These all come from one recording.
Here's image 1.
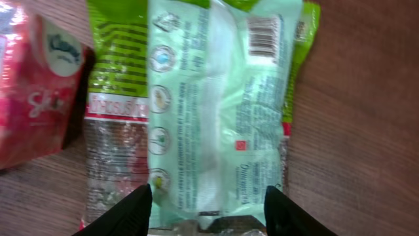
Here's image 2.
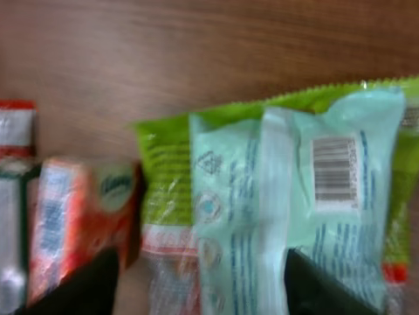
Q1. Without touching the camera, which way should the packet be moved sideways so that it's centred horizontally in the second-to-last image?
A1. Right

